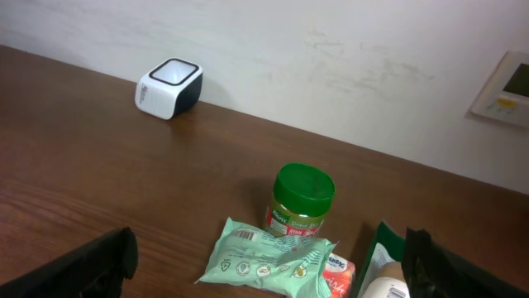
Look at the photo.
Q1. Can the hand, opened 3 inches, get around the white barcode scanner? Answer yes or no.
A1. no

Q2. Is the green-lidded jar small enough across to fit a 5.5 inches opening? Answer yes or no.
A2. yes

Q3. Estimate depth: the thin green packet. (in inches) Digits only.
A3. 9.6

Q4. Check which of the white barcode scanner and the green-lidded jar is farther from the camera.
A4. white barcode scanner

